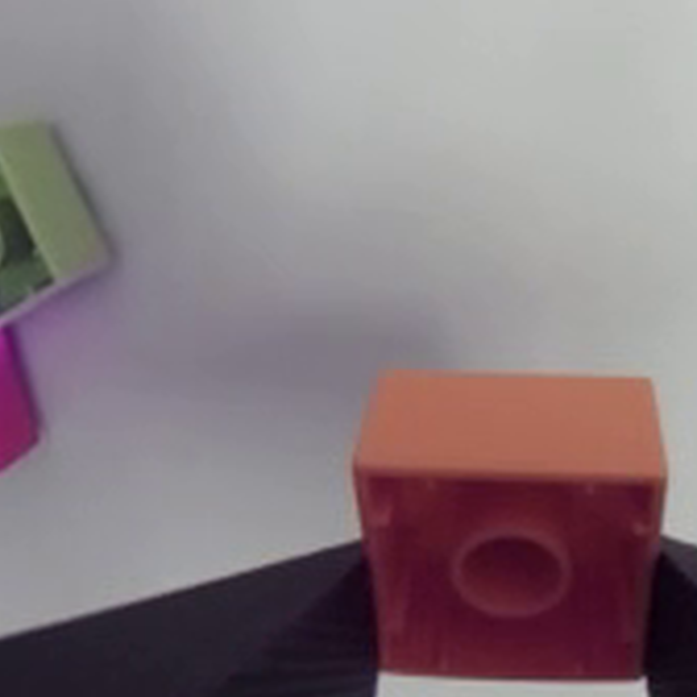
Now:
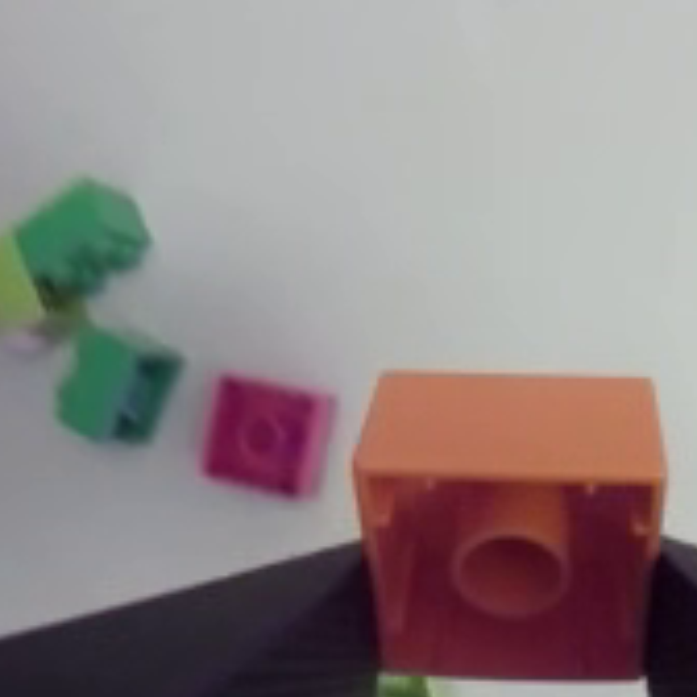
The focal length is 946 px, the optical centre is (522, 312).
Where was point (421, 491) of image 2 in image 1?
on the gripper
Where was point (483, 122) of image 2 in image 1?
out of view
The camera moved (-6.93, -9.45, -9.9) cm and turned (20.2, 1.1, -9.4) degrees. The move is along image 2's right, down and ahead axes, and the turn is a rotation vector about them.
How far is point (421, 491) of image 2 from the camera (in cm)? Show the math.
Match in image 1: it moves with the camera, so can't triangulate
Depth ~ 9.3 cm
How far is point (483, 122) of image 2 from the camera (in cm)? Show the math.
Match in image 1: out of view, so can't triangulate
Depth ~ 28.4 cm
